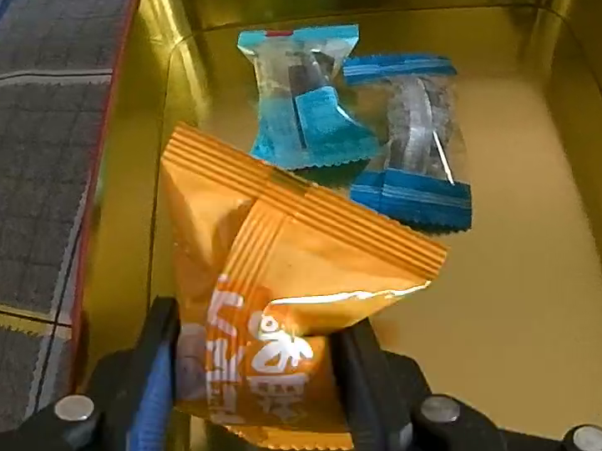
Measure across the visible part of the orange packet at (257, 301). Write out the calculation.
True size: about 5.4 cm
Endpoints: (204, 417), (313, 184)
Apparent size = sqrt((313 - 204)^2 + (417 - 184)^2) = 257 px
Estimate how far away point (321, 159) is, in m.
0.17
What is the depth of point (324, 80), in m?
0.17
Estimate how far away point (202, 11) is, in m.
0.20
